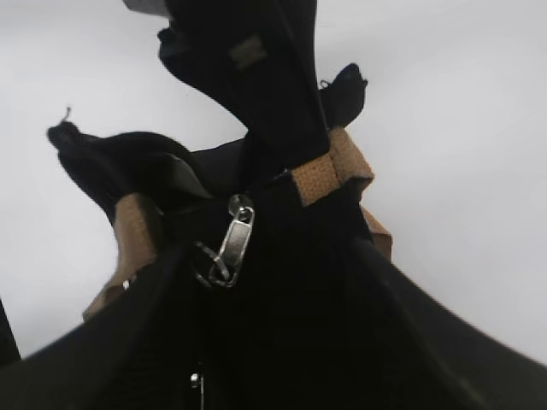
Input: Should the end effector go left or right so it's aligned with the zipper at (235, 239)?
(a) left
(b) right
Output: a
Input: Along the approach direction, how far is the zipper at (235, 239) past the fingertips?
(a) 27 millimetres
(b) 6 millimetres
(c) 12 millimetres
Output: a
